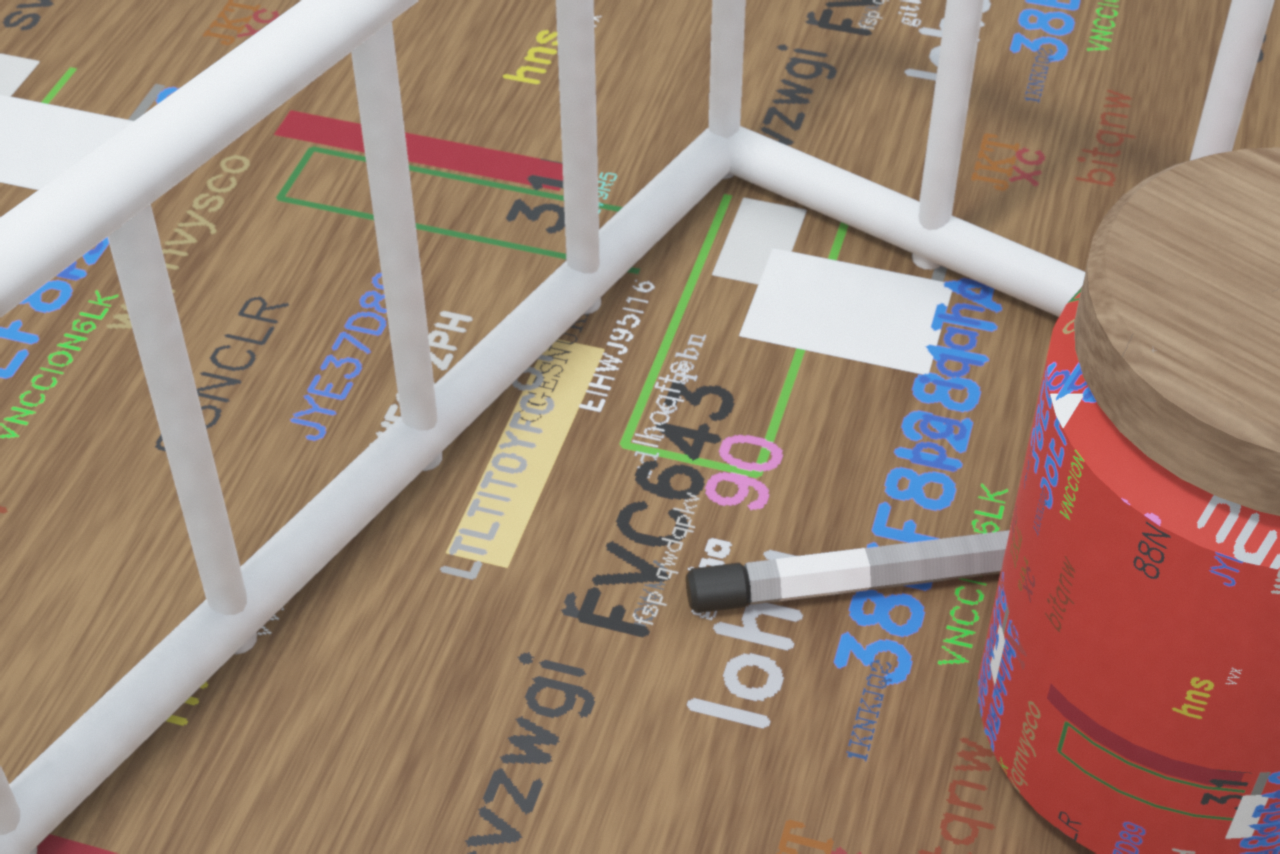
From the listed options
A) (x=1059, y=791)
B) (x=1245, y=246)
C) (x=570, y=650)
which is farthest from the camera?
(x=570, y=650)

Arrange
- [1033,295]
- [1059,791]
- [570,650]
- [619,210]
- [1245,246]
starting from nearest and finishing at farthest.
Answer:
[1245,246] → [1059,791] → [570,650] → [1033,295] → [619,210]

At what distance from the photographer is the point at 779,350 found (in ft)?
1.28

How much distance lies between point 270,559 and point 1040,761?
135 millimetres

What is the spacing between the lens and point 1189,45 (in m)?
0.46

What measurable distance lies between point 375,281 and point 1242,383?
0.690ft

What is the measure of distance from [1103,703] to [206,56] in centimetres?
27.6

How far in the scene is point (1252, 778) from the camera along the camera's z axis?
27.9 cm

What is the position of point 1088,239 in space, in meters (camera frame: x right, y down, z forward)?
(0.096, -0.040, 0.411)

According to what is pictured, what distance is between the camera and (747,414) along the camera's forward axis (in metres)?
0.38

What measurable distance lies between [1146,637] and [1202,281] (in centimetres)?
5.0

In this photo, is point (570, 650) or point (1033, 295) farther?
point (1033, 295)

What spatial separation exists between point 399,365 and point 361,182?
3.55 inches

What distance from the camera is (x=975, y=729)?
0.33 m

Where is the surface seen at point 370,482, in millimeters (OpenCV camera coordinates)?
(-49, 10, 351)

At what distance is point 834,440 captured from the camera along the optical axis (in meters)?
0.37

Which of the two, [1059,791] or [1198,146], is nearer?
[1059,791]

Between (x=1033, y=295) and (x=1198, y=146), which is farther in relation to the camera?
(x=1033, y=295)

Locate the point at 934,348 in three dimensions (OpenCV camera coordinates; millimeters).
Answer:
(59, -16, 389)

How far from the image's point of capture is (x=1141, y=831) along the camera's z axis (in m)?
0.29

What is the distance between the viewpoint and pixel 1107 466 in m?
0.26

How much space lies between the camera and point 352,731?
327 millimetres

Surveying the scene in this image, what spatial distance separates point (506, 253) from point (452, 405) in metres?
0.06
